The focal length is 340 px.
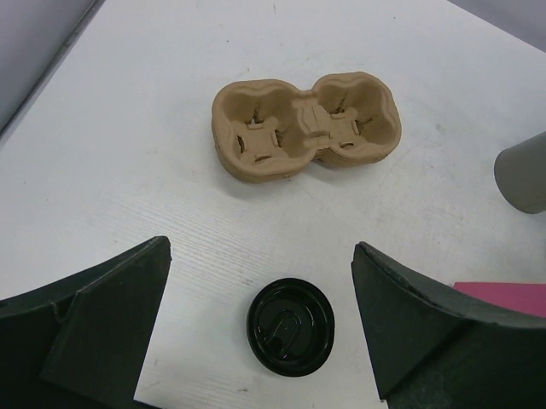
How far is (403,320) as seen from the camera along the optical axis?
9.1 cm

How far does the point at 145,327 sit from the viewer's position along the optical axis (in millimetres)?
123

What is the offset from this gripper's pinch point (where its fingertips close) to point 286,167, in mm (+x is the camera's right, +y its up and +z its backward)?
(20, 58, -188)

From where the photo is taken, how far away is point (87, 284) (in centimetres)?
9.0

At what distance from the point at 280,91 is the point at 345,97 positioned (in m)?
0.087

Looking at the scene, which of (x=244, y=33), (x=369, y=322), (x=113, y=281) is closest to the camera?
(x=113, y=281)

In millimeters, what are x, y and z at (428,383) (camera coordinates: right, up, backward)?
(36, -40, -76)

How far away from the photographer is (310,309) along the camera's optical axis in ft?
1.128

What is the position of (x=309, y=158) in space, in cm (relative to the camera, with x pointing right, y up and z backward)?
(3.9, 5.1, -34.6)

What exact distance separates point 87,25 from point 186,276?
0.324 m

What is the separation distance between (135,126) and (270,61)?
197 mm

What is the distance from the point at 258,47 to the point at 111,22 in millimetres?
185

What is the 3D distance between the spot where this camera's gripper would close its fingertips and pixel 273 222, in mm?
238

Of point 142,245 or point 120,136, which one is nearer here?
point 142,245

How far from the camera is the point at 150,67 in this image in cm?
40.2

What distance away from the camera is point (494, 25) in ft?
1.978

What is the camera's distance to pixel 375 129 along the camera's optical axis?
404 mm

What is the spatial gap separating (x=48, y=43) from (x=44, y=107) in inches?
4.06

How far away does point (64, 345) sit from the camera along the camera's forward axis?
76 millimetres

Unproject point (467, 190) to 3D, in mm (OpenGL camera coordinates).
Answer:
(276, 25, -468)

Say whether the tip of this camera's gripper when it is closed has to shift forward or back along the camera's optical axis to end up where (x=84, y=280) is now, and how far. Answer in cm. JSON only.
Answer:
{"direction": "back", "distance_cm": 5.6}

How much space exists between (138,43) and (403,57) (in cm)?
37.8

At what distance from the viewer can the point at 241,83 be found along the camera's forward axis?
1.142ft

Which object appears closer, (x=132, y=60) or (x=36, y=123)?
(x=36, y=123)

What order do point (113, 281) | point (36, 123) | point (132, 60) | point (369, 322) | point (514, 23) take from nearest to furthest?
point (113, 281) → point (369, 322) → point (36, 123) → point (132, 60) → point (514, 23)

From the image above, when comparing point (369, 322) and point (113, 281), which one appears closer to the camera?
point (113, 281)

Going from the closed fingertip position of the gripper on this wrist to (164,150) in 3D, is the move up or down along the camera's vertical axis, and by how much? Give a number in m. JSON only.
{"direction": "up", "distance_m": 0.083}
